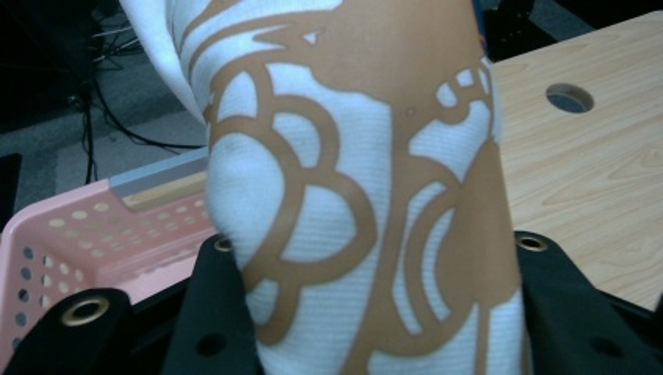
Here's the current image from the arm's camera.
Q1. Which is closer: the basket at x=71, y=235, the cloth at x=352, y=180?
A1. cloth

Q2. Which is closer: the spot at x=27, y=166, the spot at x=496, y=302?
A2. spot at x=496, y=302

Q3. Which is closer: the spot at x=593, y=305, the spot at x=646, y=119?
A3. spot at x=593, y=305

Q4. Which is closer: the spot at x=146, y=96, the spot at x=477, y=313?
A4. spot at x=477, y=313

